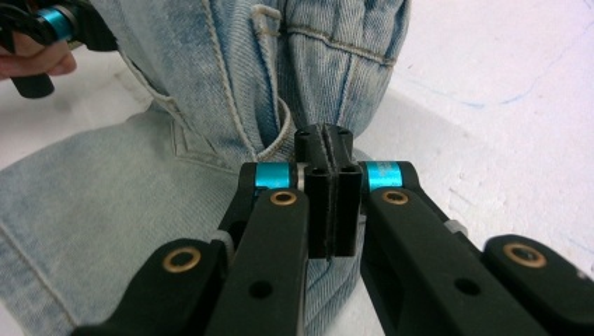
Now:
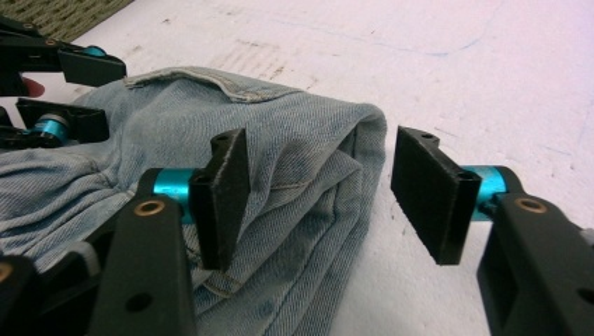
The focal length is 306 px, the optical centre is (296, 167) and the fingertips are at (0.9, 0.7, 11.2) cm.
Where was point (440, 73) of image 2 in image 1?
[471, 127]
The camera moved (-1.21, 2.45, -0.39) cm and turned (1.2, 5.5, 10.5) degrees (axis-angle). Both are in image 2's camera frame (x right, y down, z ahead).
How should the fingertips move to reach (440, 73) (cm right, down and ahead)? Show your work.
Match in image 1: (471, 127)
Lens distortion: small
Without the rotation = (471, 127) rotated by (-1.2, -5.5, -10.5) degrees = (425, 108)
Disparity in y = 108 - 73 = 35 px
Pixels from centre = 108 - 167 = -59 px
Depth = (focal length · move down - pixels from centre · move ahead) / disparity = (306 · 2.45 - (-59) · (-0.39)) / 35 = (749.7 - 23.01) / 35 = 726.69 / 35 = 20.8 cm
Right of the camera ≈ 9.9 cm
Down from the camera ≈ -6.5 cm
Offset = (right, down, depth) - fingertips = (9.9, -6.5, 20.8) - (0.9, 0.7, 11.2) = (9.0, -7.2, 9.6) cm
Between the fingers? no
